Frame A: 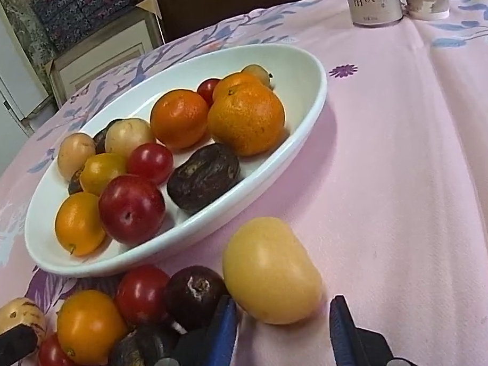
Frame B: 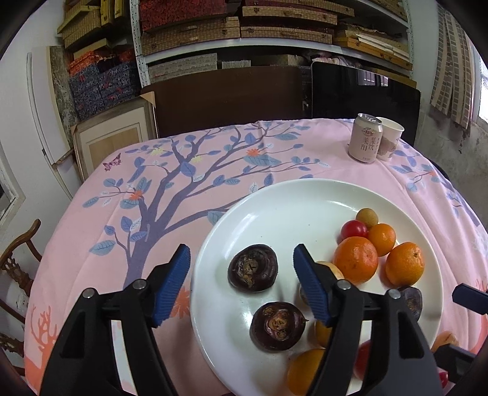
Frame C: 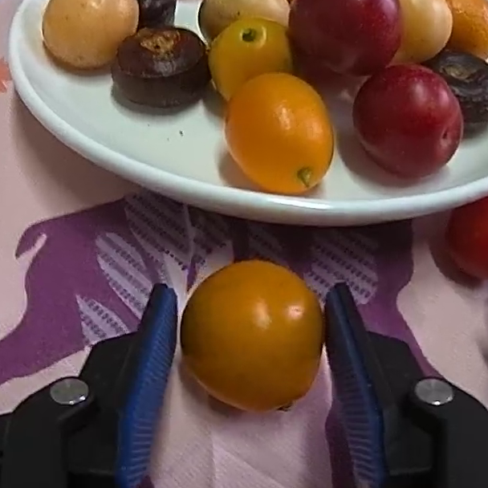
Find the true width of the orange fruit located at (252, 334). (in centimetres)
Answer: 3.5
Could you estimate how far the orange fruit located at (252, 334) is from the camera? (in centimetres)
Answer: 10.8
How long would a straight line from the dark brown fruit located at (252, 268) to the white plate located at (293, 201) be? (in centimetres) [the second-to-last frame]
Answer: 10.3
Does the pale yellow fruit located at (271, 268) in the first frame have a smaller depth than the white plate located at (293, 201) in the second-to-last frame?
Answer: Yes
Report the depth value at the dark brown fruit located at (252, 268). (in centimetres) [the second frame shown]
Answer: 15.2
